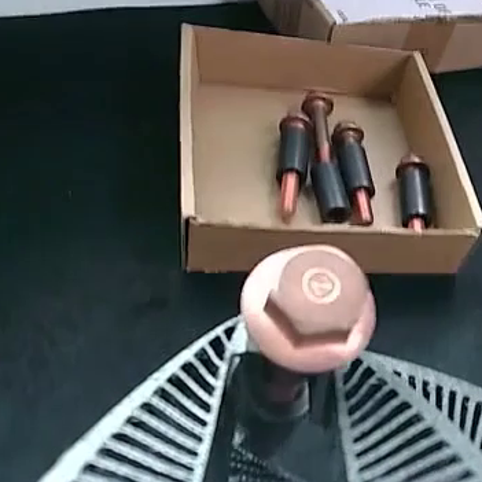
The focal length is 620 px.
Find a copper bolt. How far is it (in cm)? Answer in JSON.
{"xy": [306, 298], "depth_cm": 10.7}
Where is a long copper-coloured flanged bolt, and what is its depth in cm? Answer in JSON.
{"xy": [317, 106], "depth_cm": 41.2}
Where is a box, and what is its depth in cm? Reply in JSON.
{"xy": [452, 44], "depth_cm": 47.6}
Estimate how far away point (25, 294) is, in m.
0.295
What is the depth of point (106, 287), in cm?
30.7
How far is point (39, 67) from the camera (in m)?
0.376
